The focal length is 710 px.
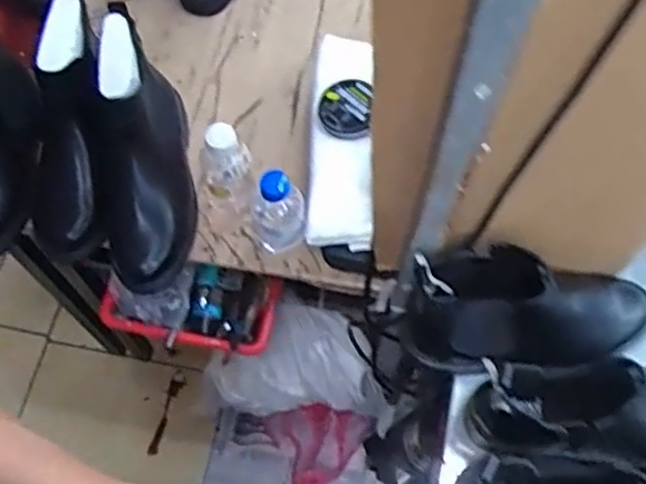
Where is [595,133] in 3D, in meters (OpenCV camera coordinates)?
(0.176, -0.070, 0.456)

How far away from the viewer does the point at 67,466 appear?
392 mm

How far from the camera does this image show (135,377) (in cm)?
155.8

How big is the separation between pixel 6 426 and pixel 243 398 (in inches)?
27.87

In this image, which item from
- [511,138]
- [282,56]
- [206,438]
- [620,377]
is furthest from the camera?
[206,438]

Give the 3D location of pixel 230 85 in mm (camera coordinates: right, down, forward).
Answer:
(-123, -208, 941)

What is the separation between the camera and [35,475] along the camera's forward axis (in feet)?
1.267

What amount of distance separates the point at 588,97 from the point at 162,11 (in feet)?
2.390

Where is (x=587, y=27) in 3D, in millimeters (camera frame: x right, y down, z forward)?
(137, -111, 366)

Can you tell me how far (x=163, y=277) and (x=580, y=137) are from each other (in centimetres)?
48.2

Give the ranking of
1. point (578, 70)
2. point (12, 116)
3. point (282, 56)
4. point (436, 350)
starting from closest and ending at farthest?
point (578, 70)
point (436, 350)
point (12, 116)
point (282, 56)

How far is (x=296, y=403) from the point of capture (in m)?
1.065

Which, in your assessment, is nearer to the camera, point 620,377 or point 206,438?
point 620,377

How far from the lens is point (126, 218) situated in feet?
2.784

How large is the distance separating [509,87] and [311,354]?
662 mm

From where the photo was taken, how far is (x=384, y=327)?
821mm

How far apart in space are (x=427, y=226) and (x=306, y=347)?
479 millimetres

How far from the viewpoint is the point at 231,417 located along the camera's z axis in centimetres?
148.4

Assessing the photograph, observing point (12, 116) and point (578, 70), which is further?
point (12, 116)

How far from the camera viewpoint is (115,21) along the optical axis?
76.2 centimetres

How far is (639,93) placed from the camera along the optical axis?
417 mm

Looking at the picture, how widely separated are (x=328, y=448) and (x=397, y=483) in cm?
17.7

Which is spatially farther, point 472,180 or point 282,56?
point 282,56
